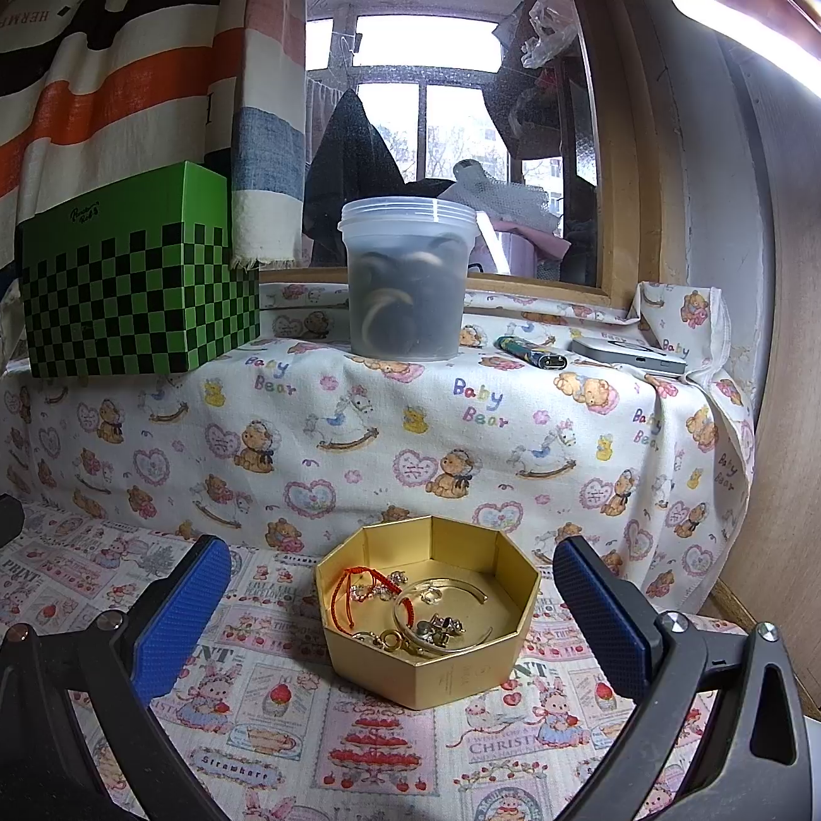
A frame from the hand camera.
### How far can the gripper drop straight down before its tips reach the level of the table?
10.3 centimetres

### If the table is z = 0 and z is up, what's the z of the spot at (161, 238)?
21.9 centimetres

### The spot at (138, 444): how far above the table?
7.7 centimetres

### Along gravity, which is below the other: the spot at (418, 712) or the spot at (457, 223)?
the spot at (418, 712)

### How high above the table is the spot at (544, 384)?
13.6 centimetres

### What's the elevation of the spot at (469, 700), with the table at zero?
0.0 centimetres

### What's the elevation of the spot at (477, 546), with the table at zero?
2.7 centimetres

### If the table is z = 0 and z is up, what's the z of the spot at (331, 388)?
12.4 centimetres

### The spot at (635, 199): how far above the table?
32.7 centimetres

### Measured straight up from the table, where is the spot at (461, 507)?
4.7 centimetres

